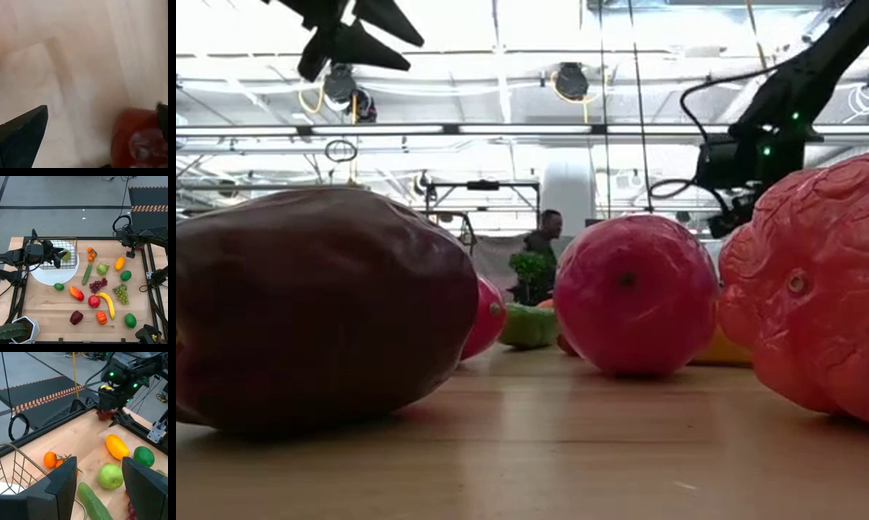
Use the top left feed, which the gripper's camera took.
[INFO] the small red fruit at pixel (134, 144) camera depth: 0.11 m.
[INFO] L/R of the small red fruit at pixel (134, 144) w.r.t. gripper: Right.
